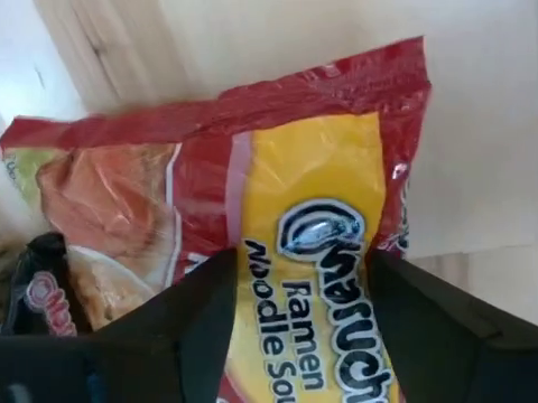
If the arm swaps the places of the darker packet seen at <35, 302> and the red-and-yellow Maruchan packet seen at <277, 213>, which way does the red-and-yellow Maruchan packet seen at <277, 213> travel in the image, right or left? left
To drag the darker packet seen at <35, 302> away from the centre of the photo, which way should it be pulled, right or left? left
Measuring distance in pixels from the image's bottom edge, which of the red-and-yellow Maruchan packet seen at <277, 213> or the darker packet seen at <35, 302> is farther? the red-and-yellow Maruchan packet
